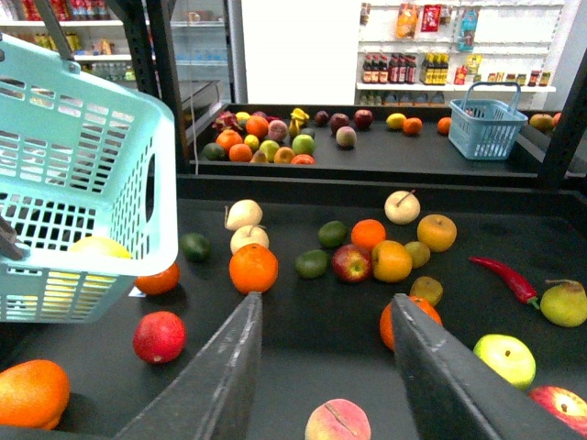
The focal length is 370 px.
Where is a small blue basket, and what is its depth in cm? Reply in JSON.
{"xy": [488, 124], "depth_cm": 138.9}
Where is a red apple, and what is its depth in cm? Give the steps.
Pixel: (350, 262)
Edges: (346, 244), (356, 282)
Apparent span = sqrt((356 - 346)**2 + (282 - 244)**2) = 39 px
Real span ~ 7.9 cm
Distance from the camera = focal length * real span / apparent span = 370 * 7.9 / 39 = 74.9 cm
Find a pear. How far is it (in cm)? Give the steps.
Pixel: (564, 303)
Edges: (563, 283), (563, 326)
Apparent span = 326 - 283 = 43 px
Real span ~ 7.5 cm
Distance from the camera = focal length * real span / apparent span = 370 * 7.5 / 43 = 64.5 cm
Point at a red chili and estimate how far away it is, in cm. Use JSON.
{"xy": [503, 276], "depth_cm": 76.0}
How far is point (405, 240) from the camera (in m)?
0.902
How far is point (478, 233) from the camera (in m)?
0.916
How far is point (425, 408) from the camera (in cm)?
8.1
